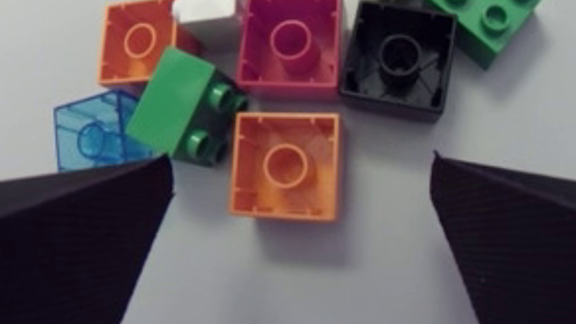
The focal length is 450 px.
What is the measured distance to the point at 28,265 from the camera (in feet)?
0.20

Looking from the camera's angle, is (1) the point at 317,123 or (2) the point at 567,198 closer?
(2) the point at 567,198

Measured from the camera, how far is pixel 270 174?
0.13 m

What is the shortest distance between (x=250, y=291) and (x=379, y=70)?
3.44 inches

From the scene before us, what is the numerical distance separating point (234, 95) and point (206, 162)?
0.084 ft

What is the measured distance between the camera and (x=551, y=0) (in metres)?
0.14

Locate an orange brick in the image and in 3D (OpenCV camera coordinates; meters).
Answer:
(286,164), at (-0.001, 0.001, 0.139)

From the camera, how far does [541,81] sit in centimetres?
13.8

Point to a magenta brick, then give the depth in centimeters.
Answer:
(288, 42), 14.3 centimeters

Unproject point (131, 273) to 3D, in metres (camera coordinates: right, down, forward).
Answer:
(-0.036, 0.028, 0.100)

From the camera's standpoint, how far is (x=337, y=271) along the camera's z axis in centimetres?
14.8

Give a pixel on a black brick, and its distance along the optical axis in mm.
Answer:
(400, 54), 133 mm

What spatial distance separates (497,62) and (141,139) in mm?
122

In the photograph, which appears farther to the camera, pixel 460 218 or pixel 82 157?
pixel 82 157

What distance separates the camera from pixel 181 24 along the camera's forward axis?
0.14m

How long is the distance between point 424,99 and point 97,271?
103mm

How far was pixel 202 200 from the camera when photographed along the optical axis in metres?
0.16

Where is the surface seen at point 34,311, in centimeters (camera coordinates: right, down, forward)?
(-4.1, 2.7, 6.3)

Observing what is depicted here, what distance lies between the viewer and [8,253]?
5.7cm

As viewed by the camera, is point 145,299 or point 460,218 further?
point 145,299
